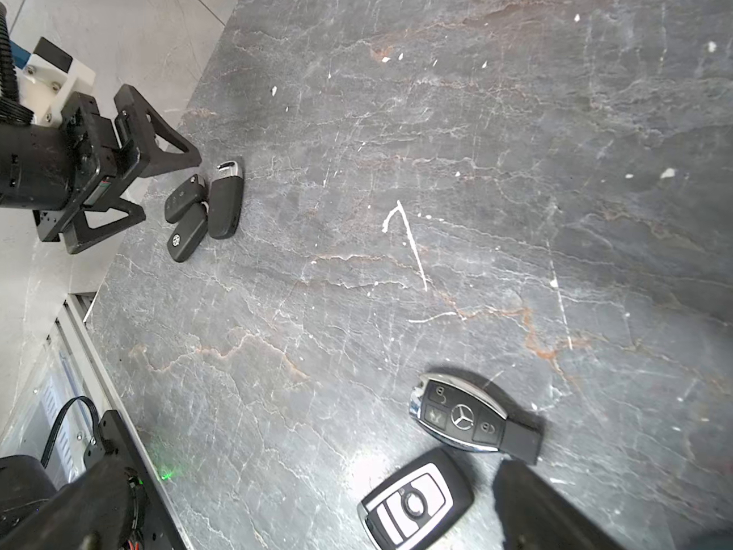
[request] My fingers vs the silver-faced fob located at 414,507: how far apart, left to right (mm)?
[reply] right 59 mm
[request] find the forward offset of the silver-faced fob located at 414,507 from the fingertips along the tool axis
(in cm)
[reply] 8.1 cm
